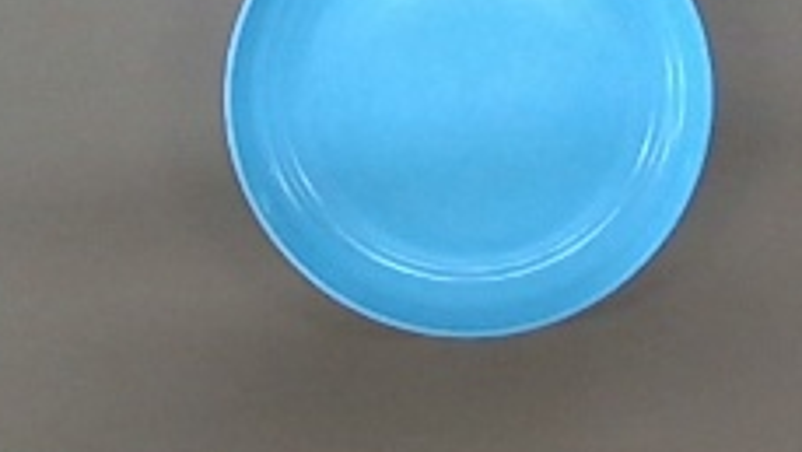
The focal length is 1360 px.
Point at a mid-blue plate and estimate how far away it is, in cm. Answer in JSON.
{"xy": [467, 96], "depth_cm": 56.9}
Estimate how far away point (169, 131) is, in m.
0.574
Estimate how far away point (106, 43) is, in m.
0.568
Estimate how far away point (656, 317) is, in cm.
58.9
